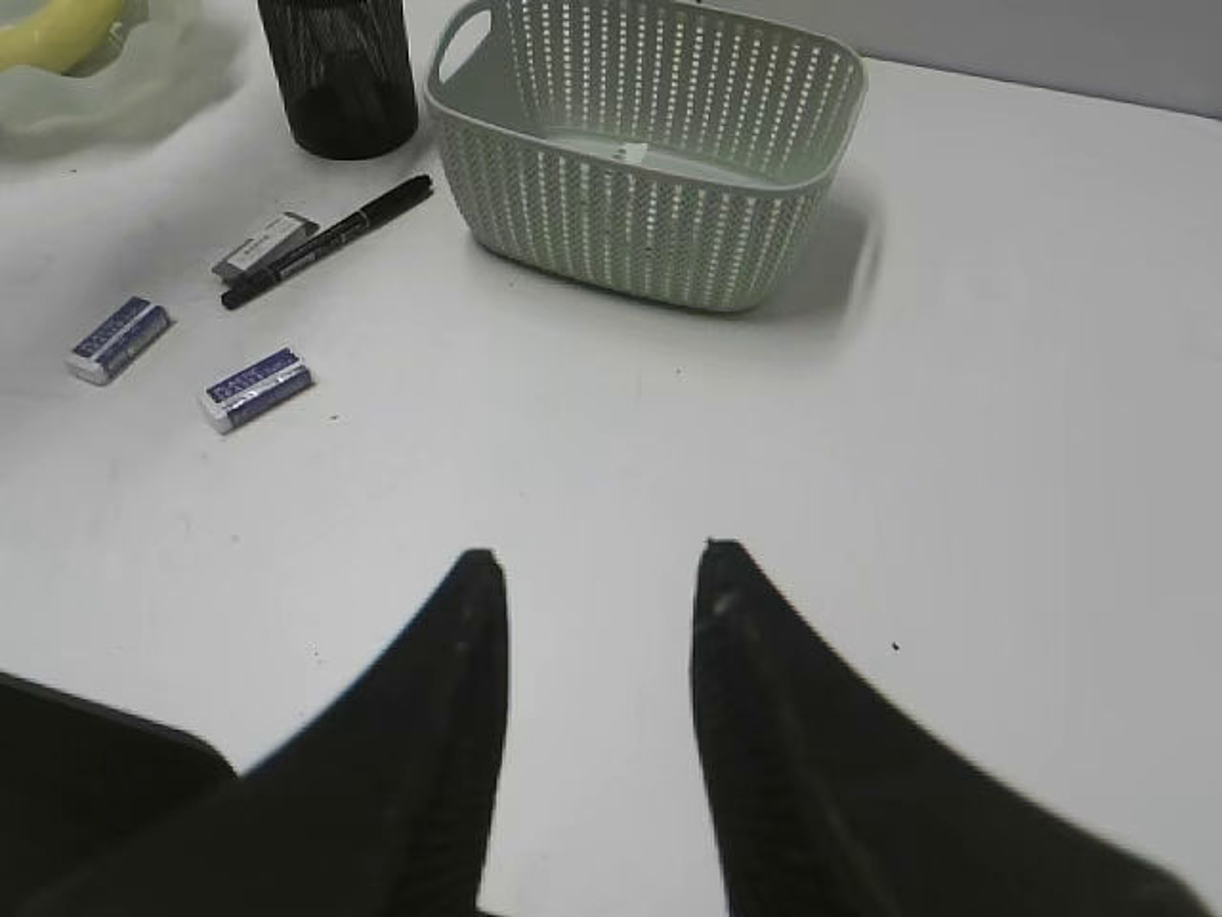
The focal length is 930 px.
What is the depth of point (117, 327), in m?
0.449
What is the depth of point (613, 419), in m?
0.440
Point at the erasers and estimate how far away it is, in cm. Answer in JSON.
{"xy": [256, 384], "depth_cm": 43.1}
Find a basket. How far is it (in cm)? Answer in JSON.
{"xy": [650, 209], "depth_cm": 42.9}
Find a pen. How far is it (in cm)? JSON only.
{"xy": [323, 241], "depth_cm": 50.2}
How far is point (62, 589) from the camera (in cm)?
37.6
